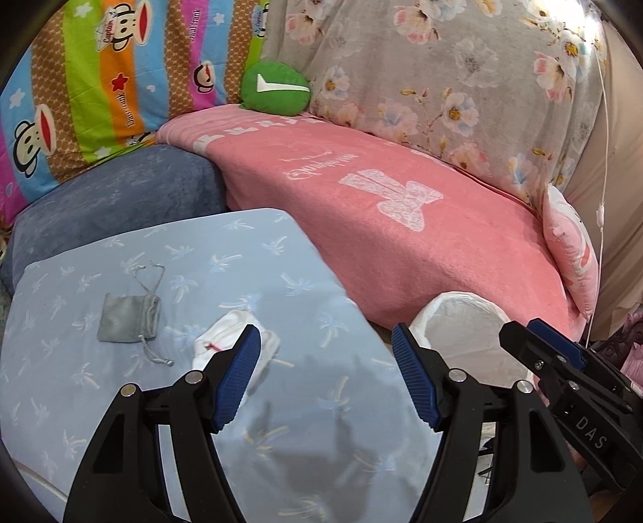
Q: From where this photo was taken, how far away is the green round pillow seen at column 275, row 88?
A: 93.2 centimetres
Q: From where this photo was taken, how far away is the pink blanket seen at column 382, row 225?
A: 44.9 centimetres
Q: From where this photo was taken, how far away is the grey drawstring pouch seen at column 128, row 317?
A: 23.6 centimetres
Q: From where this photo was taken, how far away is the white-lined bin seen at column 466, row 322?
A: 40.6 centimetres
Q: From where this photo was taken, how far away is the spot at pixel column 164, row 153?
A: 65.2 centimetres
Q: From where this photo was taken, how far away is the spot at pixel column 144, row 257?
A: 32.1 centimetres
